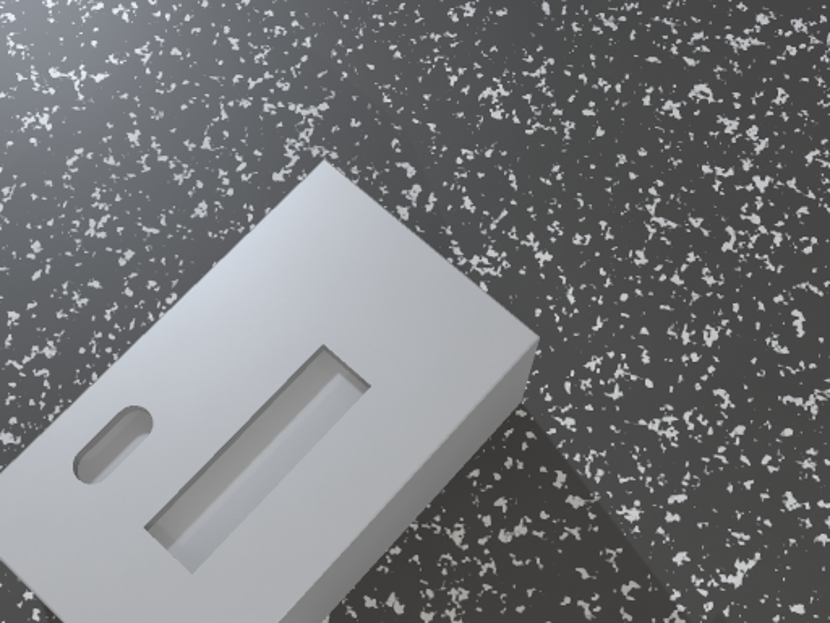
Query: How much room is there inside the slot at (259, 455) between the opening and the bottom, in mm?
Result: 5mm
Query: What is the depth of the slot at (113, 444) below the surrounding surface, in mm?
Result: 5mm
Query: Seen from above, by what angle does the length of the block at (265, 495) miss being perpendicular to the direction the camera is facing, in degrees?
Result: 48 degrees
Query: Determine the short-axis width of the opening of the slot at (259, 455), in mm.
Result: 16mm
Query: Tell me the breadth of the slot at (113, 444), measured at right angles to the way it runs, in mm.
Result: 10mm
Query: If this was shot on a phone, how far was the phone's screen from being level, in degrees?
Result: 20 degrees
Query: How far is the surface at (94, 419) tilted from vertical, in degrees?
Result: 89 degrees
